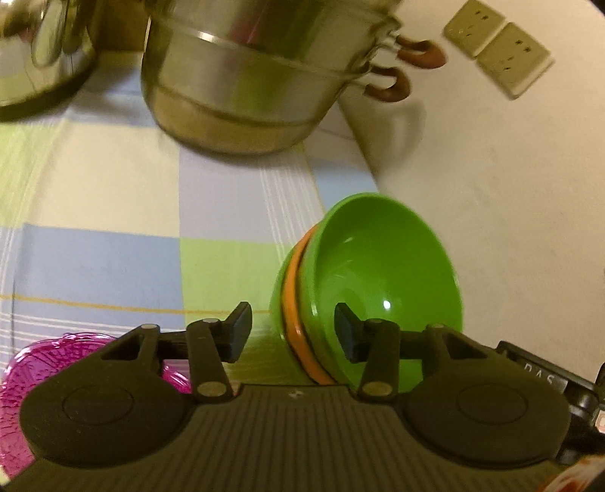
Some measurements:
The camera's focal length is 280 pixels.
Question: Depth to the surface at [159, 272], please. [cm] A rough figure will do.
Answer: 23

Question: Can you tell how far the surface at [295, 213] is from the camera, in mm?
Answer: 333

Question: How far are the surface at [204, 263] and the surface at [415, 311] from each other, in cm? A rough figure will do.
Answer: 19

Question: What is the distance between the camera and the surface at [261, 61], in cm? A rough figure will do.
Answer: 21

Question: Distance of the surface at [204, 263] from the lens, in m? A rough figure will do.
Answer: 0.26

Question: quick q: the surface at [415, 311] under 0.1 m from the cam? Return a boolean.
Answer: false

